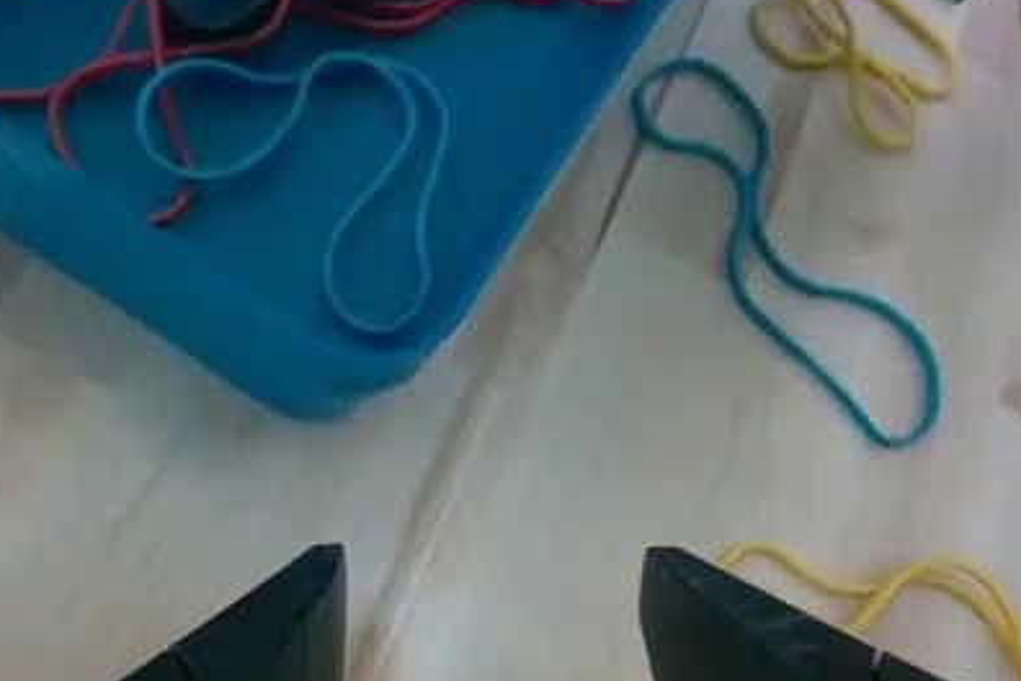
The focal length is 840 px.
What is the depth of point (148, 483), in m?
0.187
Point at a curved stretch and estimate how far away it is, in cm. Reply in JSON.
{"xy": [743, 174], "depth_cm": 25.0}
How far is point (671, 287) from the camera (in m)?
0.235
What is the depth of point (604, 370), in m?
0.223
